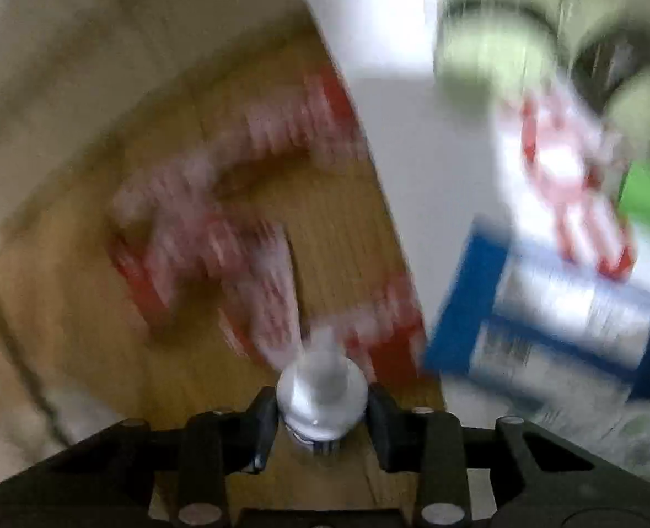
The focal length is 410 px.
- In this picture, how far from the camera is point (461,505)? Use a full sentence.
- From the lens, point (461,505) is about 0.055 m away.
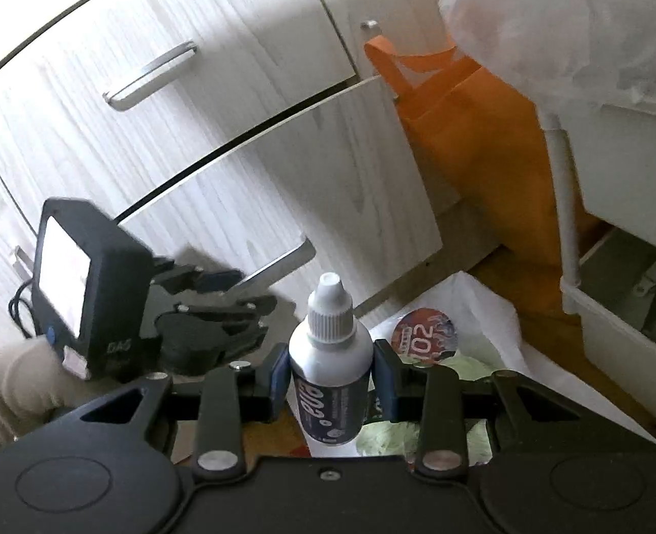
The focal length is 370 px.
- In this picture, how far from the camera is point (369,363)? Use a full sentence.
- From the lens, point (369,363) is about 0.121 m away.
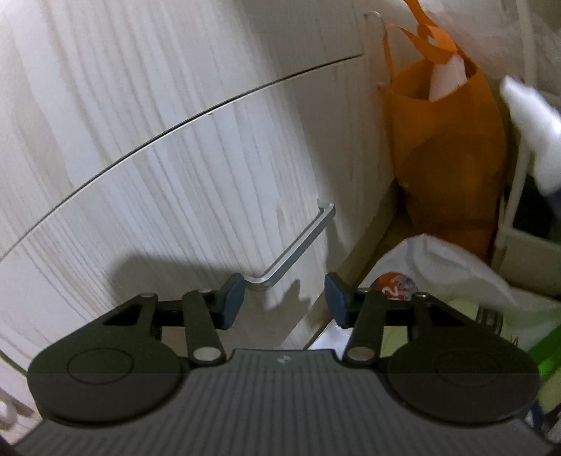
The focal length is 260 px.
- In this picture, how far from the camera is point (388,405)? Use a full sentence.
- From the lens, point (388,405) is about 0.042 m away.
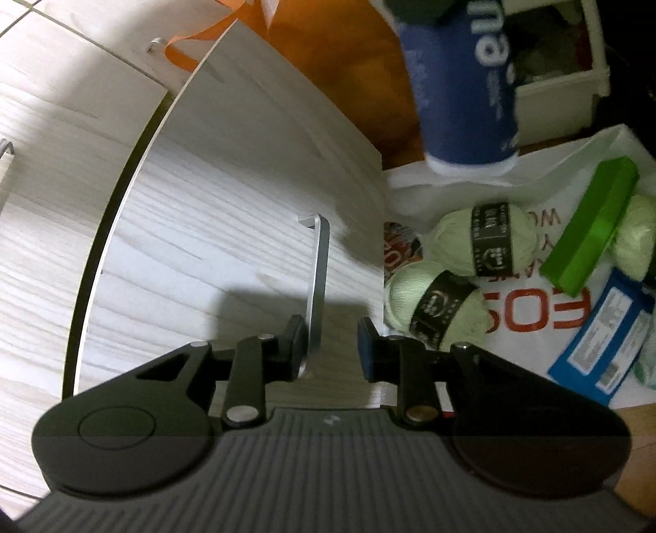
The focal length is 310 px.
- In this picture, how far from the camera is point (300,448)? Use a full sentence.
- From the lens, point (300,448) is about 0.049 m away.
